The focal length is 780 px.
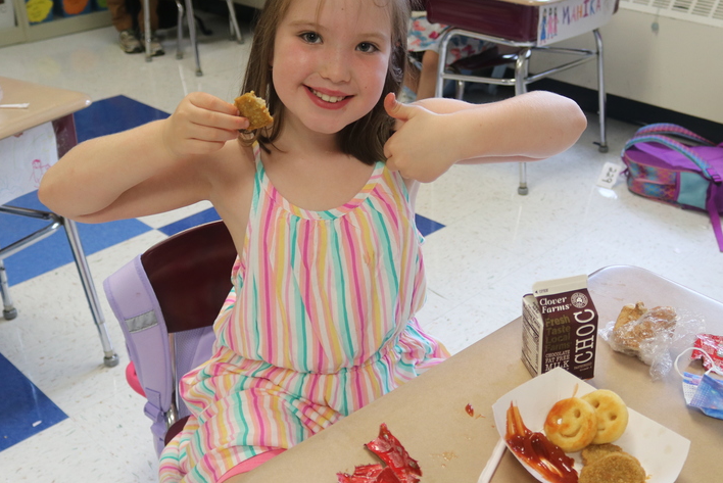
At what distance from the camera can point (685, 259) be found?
260 centimetres

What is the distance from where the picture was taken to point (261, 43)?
1091 millimetres

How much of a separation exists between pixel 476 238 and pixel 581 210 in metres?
0.48

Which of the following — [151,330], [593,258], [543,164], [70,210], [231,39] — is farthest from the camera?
[231,39]

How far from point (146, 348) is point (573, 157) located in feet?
8.42

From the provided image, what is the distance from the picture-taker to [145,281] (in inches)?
48.6

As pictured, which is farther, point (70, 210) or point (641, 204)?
point (641, 204)

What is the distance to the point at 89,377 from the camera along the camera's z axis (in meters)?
2.11

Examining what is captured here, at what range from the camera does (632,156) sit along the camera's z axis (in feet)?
10.1

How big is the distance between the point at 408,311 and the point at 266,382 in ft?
0.78

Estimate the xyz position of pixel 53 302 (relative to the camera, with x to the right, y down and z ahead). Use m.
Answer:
(-0.93, 0.19, 2.43)

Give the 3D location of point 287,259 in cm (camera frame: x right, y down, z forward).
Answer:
(-10, 3, 109)

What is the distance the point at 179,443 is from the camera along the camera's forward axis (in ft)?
3.69

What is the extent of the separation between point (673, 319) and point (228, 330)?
62 cm

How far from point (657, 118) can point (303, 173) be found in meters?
2.98

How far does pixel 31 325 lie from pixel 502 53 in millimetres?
2326

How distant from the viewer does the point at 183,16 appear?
5.36m

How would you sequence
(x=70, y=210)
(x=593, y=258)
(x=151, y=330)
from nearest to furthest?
(x=70, y=210), (x=151, y=330), (x=593, y=258)

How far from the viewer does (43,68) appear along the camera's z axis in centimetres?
460

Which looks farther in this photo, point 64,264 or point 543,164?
point 543,164

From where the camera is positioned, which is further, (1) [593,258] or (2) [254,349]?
(1) [593,258]

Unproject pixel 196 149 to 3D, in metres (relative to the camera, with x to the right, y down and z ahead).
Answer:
(-0.20, -0.11, 0.96)

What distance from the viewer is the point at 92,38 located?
5252 millimetres
